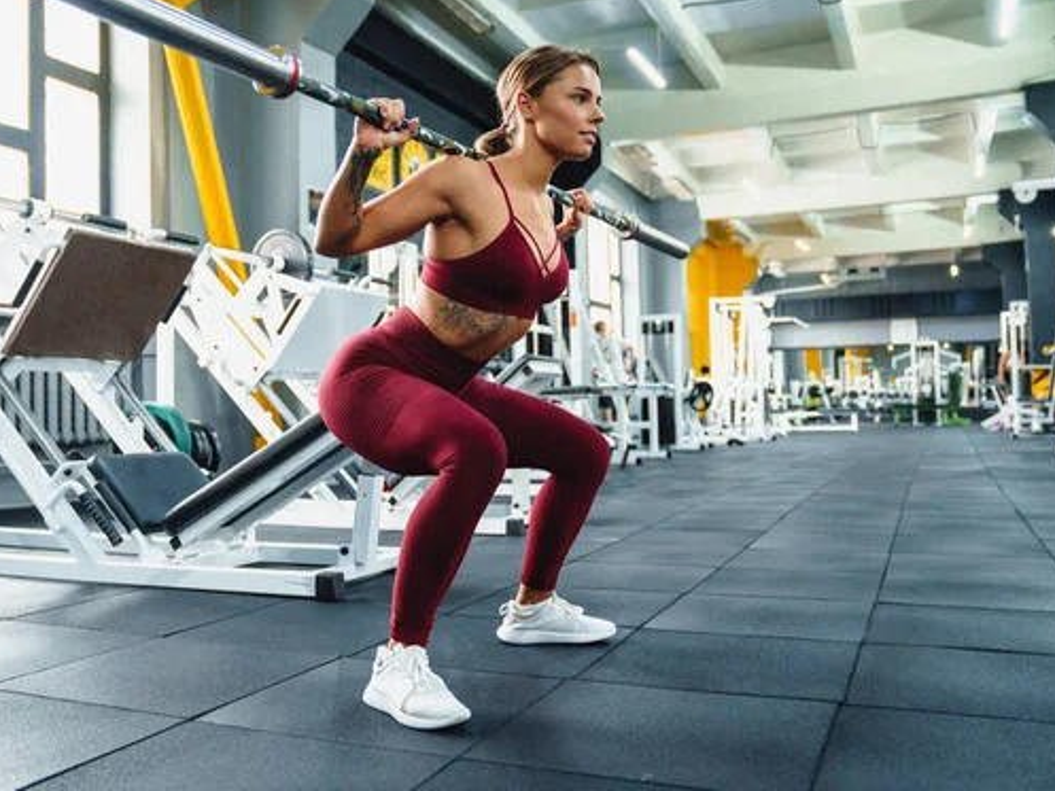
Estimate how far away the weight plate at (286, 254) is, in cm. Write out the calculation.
Edge pixels: (258, 239), (312, 275)
Actual size ≈ 29.4 cm
Size in the image = √((312 - 258)² + (275 - 239)²) = 65 px
Focal length ≈ 980 px
Distance = focal length · actual size / size in the image = 980 · 29.4 / 65 = 443.3 cm
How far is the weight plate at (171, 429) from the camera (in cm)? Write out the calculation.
Edge pixels: (149, 401), (191, 454)
Actual size ≈ 28.6 cm
Size in the image = √((191 - 149)² + (454 - 401)²) = 68 px
Distance = focal length · actual size / size in the image = 980 · 28.6 / 68 = 412.2 cm
